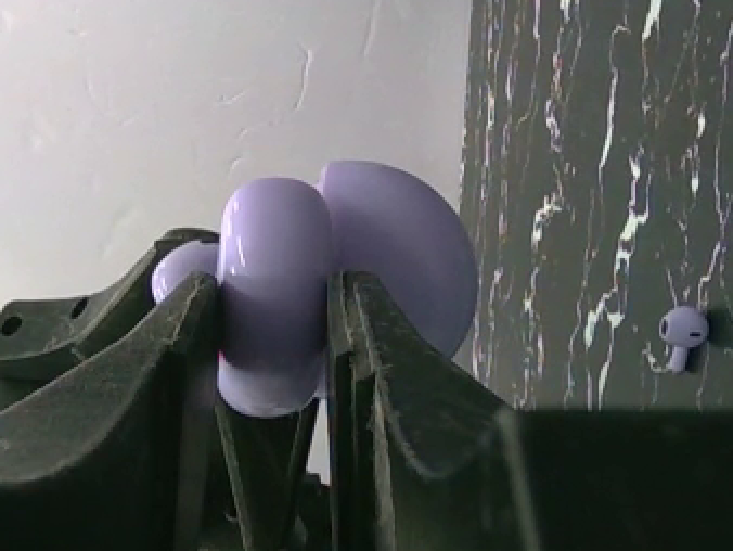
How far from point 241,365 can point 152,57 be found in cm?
64.6

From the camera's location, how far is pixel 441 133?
2.555ft

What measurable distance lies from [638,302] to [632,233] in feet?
0.102

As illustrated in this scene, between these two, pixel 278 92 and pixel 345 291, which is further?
pixel 278 92

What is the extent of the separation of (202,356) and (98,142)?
686 mm

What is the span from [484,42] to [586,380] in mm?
329

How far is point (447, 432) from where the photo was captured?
0.261ft

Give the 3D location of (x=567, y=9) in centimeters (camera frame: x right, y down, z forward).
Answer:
(11.2, -14.8, 46.8)

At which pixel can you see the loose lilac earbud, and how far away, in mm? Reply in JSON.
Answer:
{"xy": [684, 337], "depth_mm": 318}

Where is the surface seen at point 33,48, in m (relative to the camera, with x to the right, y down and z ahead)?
(-0.295, -0.200, 0.725)

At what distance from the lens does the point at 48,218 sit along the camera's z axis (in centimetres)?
77.8

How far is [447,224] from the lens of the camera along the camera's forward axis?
0.552 ft

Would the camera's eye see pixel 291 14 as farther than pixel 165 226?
No

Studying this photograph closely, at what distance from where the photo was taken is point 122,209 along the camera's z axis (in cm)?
78.3

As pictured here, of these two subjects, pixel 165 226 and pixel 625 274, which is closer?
pixel 625 274

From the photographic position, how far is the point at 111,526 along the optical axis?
63 millimetres

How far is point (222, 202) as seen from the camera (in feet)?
2.588

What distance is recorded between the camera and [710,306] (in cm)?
31.4
